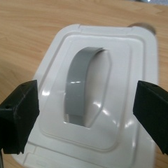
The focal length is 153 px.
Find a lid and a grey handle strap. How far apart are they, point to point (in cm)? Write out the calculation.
Lid: at (105, 92), depth ≈ 20.5 cm
Grey handle strap: at (80, 84), depth ≈ 17.0 cm
Offset in the image plane ≈ 3.7 cm
Depth offset = 20.5 − 17.0 = 3.5 cm
Straight-line distance = √(offset in the image plane² + depth offset²) = √(3.7² + 3.5²) = 5.1 cm
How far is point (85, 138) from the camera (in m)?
0.180
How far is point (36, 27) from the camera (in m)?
0.318
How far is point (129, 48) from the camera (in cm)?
23.1
